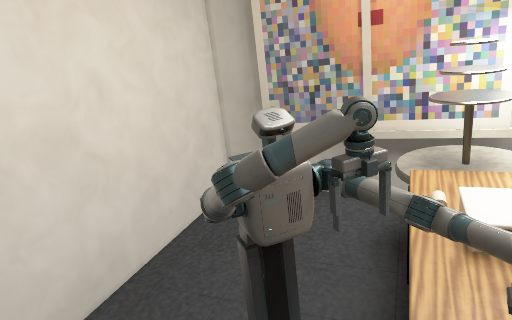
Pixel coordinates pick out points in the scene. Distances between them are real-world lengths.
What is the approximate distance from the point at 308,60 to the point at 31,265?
9.705 ft

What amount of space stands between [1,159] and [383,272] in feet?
8.772

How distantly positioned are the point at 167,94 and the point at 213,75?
3.176ft

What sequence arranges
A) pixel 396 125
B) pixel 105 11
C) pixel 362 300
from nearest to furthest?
1. pixel 362 300
2. pixel 105 11
3. pixel 396 125

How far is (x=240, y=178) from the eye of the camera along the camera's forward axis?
849mm

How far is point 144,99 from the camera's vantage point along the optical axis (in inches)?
126.82

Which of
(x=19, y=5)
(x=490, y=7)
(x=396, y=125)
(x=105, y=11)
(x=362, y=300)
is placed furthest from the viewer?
(x=396, y=125)

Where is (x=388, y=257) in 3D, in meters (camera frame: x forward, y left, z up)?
(2.943, -1.073, -0.790)

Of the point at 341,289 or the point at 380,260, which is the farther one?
the point at 380,260

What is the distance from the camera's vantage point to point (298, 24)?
3.657 m

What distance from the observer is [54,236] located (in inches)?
95.22

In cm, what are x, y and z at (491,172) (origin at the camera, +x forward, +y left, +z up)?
(234.9, -152.2, -8.1)

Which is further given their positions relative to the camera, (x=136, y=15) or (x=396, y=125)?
(x=396, y=125)

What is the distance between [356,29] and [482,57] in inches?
43.98

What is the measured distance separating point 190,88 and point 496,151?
287.0 cm

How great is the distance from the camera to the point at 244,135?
4501 mm

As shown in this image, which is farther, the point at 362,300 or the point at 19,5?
the point at 362,300

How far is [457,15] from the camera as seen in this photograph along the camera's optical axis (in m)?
3.140

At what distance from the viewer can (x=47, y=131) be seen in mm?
2361

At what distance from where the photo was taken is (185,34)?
3.794 metres

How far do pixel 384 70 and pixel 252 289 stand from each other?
8.764ft

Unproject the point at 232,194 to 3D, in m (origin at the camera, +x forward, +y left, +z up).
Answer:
(0.858, 0.055, -0.081)

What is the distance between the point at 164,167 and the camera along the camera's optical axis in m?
3.498
